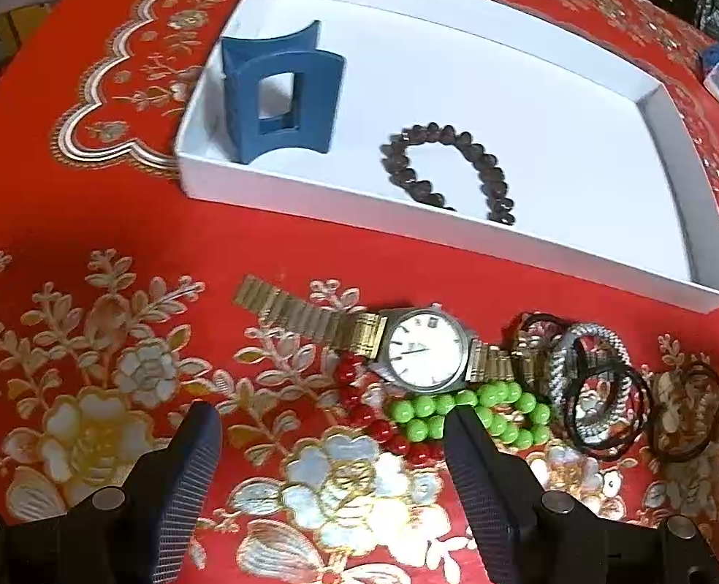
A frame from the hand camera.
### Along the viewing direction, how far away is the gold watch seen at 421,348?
0.179 m

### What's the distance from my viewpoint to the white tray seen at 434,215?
0.191 m

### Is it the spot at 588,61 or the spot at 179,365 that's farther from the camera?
the spot at 588,61

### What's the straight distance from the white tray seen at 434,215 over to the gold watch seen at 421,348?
0.057 m

